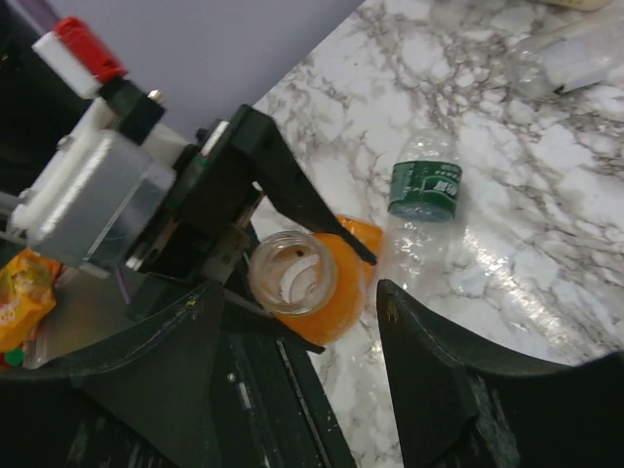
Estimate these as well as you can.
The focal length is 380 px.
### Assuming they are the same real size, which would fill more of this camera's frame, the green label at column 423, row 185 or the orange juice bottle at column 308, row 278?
The orange juice bottle

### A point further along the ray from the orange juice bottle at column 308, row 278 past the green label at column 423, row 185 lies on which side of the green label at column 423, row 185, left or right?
Right

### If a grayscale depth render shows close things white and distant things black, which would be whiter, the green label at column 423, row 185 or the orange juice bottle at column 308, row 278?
The orange juice bottle

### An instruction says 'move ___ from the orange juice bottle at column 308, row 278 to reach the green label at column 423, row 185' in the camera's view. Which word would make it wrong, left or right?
Left

